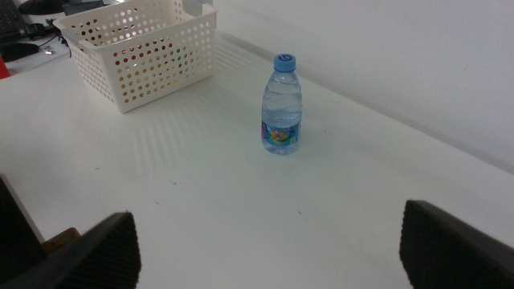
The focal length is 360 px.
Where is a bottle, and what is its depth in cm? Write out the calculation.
Position in the image: (283, 92)
Edge pixels: (263, 103), (301, 104)
Apparent size = √((301 − 263)² + (104 − 103)²) = 38 px
Physical size ≈ 6.0 cm
Distance from the camera = focal length × physical size ÷ apparent size = 360 × 6.0 ÷ 38 = 56.8 cm
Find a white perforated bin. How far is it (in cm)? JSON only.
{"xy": [141, 44], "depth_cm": 64.8}
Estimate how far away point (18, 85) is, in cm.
77.9
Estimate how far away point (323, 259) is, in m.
0.46
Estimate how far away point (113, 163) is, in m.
0.60
